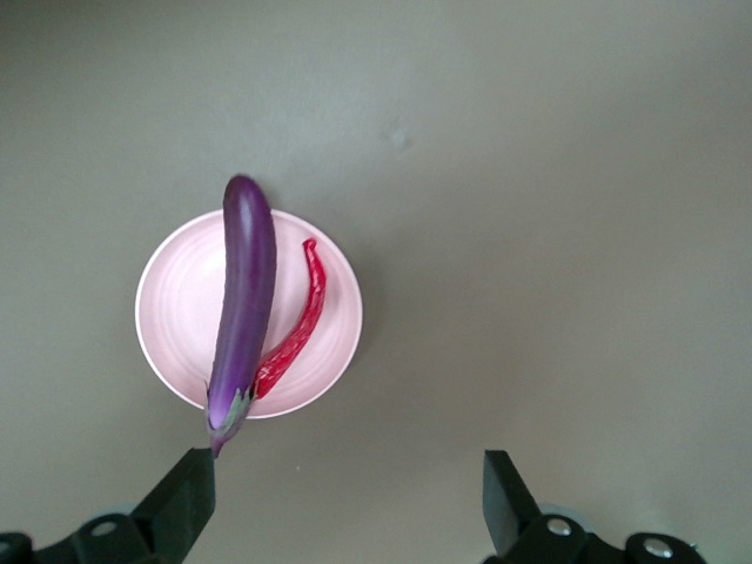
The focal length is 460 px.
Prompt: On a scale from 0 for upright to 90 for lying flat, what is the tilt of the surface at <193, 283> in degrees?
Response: 85

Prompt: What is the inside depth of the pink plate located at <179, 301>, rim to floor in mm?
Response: 22

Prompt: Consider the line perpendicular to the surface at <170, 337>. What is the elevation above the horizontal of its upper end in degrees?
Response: 64

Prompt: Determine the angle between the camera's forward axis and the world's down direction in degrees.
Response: 15

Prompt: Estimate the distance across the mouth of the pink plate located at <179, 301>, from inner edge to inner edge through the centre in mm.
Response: 193

